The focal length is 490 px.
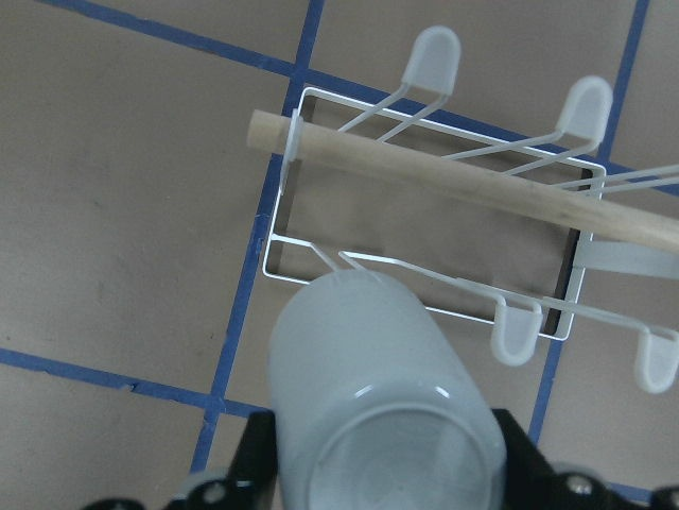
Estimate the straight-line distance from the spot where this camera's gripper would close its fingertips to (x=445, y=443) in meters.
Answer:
0.044

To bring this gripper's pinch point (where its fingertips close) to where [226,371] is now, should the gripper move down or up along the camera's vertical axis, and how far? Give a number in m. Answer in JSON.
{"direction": "down", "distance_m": 0.023}

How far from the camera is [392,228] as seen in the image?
0.353 metres

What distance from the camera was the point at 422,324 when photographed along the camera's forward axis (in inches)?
6.22

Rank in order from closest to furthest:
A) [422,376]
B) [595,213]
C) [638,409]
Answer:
[422,376], [595,213], [638,409]

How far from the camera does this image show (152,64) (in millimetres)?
330

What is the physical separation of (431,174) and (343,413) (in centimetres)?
9.5

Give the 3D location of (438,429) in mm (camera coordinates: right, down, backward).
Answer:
(23, 42, -119)

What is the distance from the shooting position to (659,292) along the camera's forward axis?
0.377m

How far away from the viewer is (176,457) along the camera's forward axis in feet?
1.125

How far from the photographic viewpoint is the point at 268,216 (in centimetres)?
34.3

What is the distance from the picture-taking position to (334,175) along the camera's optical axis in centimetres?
34.7

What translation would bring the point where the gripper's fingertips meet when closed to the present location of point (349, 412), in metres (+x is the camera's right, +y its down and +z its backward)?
(-0.010, -0.020, 0.043)

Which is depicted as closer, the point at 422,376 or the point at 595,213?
the point at 422,376

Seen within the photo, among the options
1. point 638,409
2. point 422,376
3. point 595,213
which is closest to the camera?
point 422,376

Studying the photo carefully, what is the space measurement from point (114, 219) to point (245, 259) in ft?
0.299

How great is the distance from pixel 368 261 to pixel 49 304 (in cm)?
21.7

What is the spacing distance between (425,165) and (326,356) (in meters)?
0.080

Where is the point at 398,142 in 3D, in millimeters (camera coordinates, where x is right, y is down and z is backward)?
(40, -80, -352)

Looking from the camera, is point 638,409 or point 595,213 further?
point 638,409

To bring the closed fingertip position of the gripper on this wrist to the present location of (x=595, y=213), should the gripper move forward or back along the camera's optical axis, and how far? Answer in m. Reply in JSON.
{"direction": "forward", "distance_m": 0.026}

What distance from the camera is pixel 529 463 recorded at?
0.118 meters

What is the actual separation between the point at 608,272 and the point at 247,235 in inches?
10.58

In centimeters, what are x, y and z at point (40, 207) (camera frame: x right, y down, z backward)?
(-19.9, -3.1, -32.6)

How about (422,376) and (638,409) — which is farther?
(638,409)

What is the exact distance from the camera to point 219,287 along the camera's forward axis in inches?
13.43

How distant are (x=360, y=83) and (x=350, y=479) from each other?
287mm
